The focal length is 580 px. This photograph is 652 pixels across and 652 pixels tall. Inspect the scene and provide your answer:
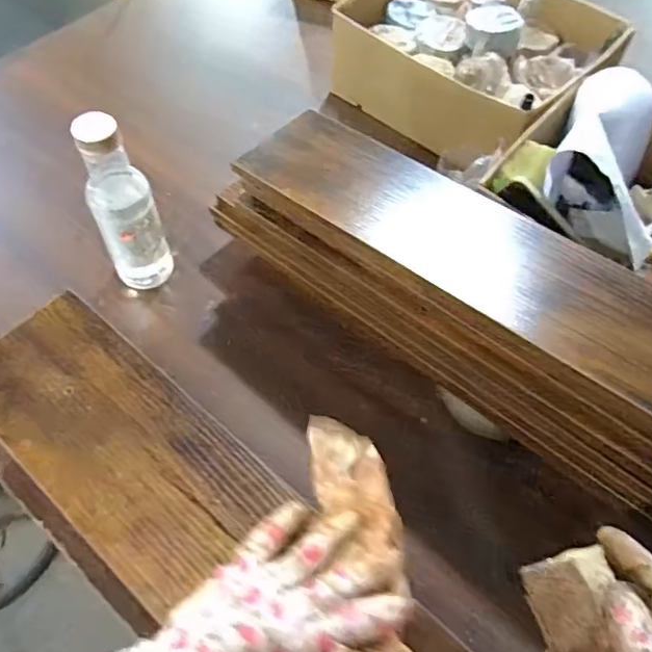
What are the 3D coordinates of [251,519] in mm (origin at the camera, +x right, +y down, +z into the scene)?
(-53, 133, 395)

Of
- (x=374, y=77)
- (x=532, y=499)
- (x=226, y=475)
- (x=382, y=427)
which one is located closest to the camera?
(x=226, y=475)

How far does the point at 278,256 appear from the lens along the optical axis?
617 mm

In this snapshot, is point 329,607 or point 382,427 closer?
point 329,607

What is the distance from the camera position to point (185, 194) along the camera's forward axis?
763mm

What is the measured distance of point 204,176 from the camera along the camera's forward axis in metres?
0.784

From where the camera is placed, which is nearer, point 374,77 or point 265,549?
point 265,549

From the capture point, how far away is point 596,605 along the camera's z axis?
1.071ft

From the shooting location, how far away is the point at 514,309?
492mm

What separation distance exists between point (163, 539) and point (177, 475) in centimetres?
4.4

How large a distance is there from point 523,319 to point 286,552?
268 millimetres

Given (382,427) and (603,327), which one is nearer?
(603,327)

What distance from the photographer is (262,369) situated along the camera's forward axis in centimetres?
63.7

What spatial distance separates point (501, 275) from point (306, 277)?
20.0 centimetres

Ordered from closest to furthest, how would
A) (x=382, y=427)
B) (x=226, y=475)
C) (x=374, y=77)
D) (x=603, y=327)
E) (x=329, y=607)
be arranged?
(x=329, y=607)
(x=226, y=475)
(x=603, y=327)
(x=382, y=427)
(x=374, y=77)

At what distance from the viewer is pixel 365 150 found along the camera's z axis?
0.595 meters

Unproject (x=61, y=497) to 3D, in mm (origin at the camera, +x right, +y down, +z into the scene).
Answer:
(-186, 119, 395)

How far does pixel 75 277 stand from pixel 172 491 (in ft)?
1.249

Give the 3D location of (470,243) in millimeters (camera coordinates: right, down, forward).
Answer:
(126, -73, 524)

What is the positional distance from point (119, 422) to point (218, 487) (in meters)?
0.093

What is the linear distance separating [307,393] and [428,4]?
58.4 centimetres

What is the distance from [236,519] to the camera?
0.395 m

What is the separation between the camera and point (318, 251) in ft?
1.895
